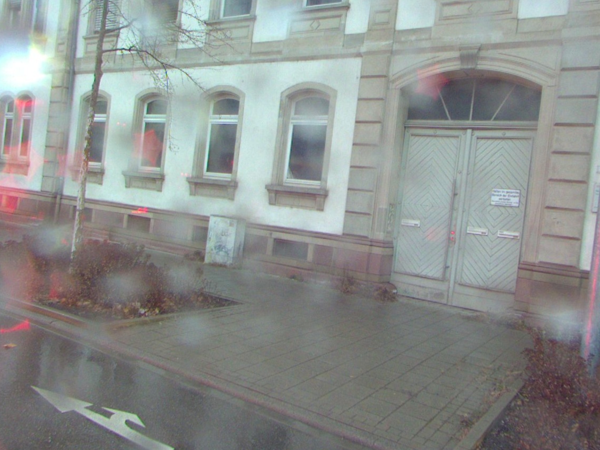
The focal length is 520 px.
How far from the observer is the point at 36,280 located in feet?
23.4

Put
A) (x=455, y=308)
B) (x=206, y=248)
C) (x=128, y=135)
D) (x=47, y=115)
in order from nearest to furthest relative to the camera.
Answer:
(x=455, y=308)
(x=206, y=248)
(x=128, y=135)
(x=47, y=115)

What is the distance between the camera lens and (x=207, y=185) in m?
12.4

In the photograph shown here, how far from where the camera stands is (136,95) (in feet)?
45.8

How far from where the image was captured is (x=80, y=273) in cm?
717

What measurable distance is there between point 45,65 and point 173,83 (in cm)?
544

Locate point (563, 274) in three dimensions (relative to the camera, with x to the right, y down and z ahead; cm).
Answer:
(408, 74, 794)

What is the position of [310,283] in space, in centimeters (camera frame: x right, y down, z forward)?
(22, 111, 1035)

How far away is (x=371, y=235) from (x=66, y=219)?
9.78 m

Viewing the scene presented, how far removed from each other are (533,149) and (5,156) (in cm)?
1623

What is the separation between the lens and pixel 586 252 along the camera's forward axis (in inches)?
311

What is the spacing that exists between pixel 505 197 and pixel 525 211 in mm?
430

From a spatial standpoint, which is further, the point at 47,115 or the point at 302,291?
the point at 47,115

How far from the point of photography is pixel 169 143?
13.2 meters

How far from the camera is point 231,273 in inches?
430

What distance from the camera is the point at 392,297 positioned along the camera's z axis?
368 inches

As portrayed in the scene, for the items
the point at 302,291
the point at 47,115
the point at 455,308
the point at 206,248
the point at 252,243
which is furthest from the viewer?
the point at 47,115

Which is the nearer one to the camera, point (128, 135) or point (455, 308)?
point (455, 308)

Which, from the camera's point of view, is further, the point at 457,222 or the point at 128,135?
the point at 128,135

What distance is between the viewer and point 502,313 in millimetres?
8928

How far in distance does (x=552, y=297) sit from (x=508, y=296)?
3.11 feet

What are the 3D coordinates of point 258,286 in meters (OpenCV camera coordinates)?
(-0.79, 1.12, 10.09)

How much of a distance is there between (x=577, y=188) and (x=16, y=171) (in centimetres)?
1593
